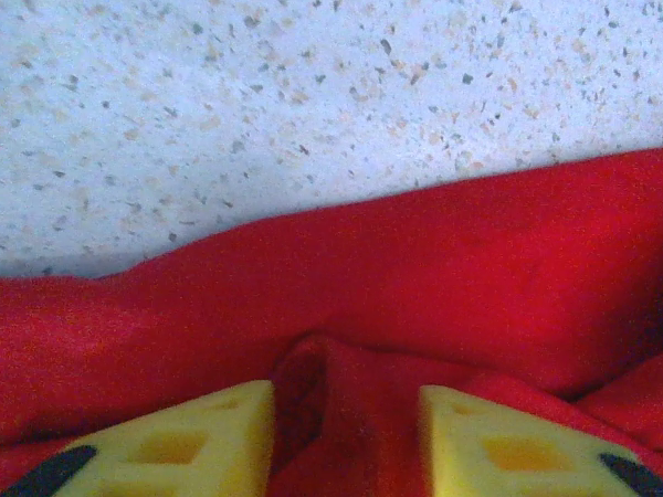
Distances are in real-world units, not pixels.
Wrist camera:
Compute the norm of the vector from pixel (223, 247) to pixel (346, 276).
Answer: About 3.0 cm
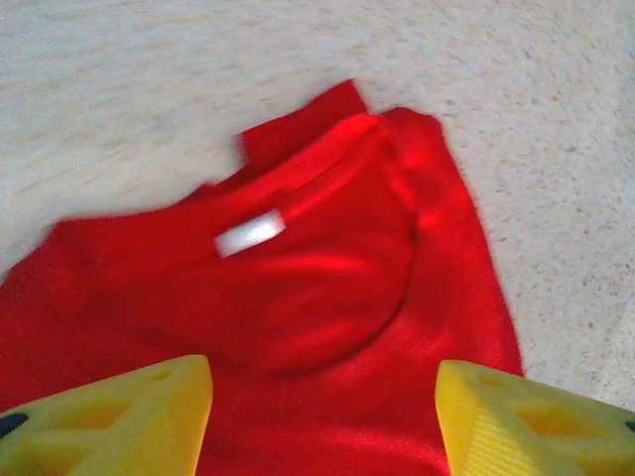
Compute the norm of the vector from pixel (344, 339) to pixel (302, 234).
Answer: About 5.6 cm
